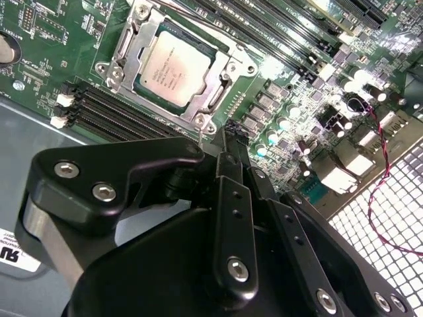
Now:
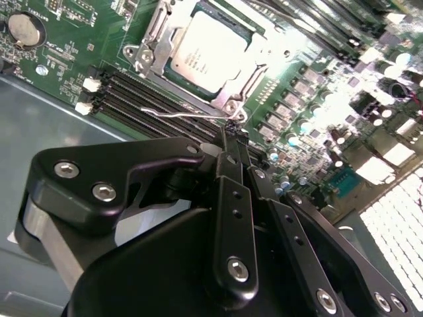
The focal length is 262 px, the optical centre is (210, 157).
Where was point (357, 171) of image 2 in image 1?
[322, 181]
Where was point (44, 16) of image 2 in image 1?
[19, 36]
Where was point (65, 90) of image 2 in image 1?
[41, 104]
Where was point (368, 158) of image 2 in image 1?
[332, 169]
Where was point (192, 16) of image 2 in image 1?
[157, 36]
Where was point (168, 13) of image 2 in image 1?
[135, 33]
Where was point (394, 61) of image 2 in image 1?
[352, 77]
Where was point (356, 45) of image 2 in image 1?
[314, 62]
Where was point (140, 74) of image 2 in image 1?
[112, 90]
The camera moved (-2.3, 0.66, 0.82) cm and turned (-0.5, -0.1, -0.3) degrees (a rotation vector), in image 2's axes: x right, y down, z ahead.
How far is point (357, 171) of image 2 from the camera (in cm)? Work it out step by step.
Match in image 1: (322, 181)
Lens distortion: small
Corrected for the turn = (322, 181) rotated by (0.5, 0.1, 0.3) degrees = (322, 179)
Shift in x = 322 - 357 = -35 px
Pixels from centre = 322 - 210 = 112 px
Depth = (focal length * move right - pixels from centre * move ahead) / shift = (262 * (-2.3) - 112 * 0.82) / (-35) = (-602.6 - 91.84) / (-35) = -694.44 / (-35) = 19.8 cm
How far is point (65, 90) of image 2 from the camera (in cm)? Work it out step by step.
Match in image 1: (41, 104)
Lens distortion: small
Corrected for the turn = (41, 104) rotated by (0.5, 0.1, 0.3) degrees = (42, 101)
Shift in x = 42 - 65 = -23 px
Pixels from centre = 42 - 210 = -168 px
Depth = (focal length * move right - pixels from centre * move ahead) / shift = (262 * (-2.3) - (-168) * 0.82) / (-23) = (-602.6 - (-137.76)) / (-23) = -464.84 / (-23) = 20.2 cm
